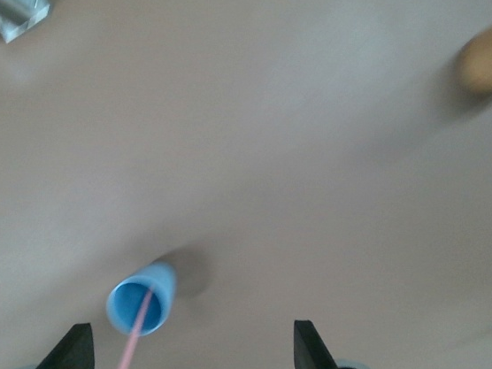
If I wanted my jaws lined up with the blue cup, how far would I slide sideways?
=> Left by 7.2 centimetres
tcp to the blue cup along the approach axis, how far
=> 31.5 centimetres
